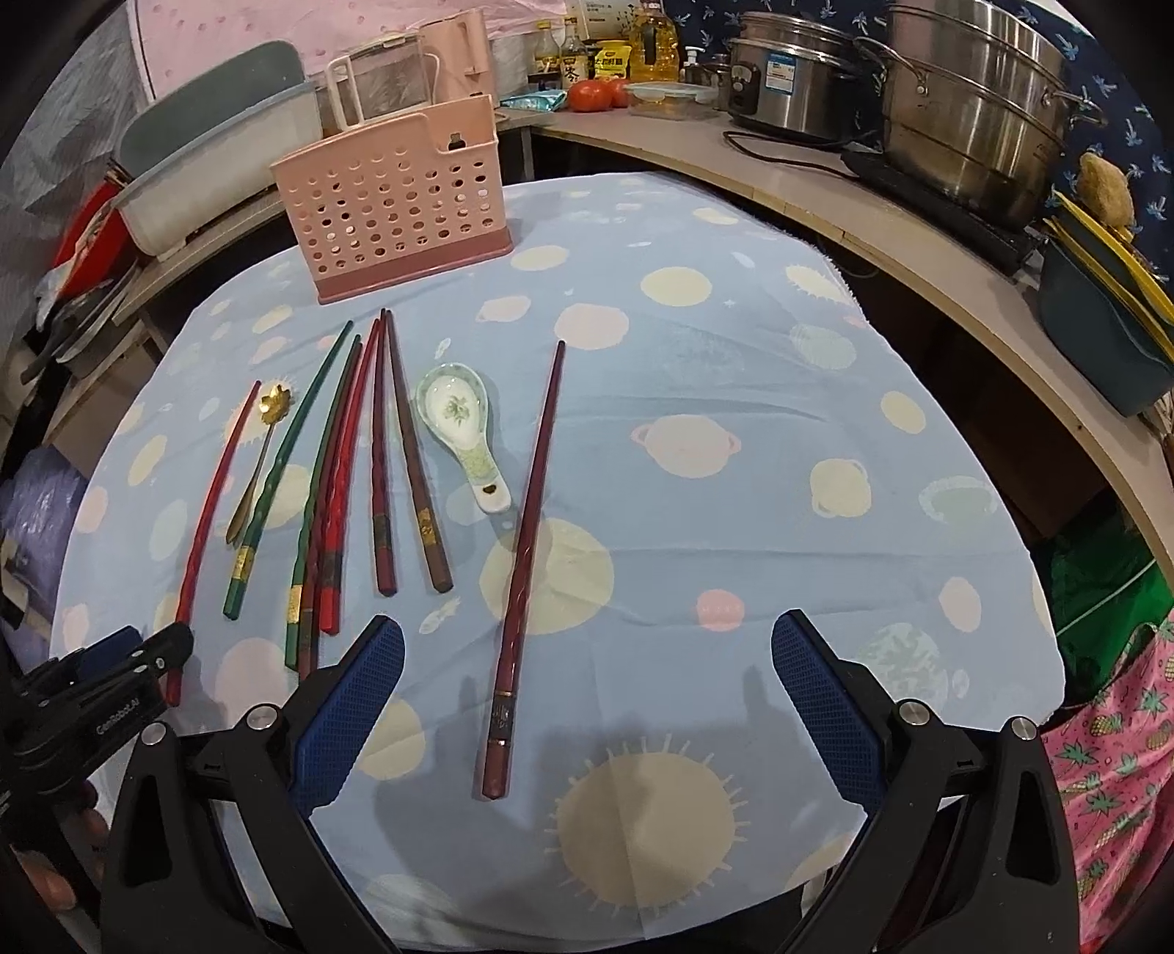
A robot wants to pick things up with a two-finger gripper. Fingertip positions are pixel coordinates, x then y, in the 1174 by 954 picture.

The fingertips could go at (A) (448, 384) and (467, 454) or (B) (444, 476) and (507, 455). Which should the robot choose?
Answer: B

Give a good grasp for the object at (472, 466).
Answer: [[419, 457], [508, 438]]

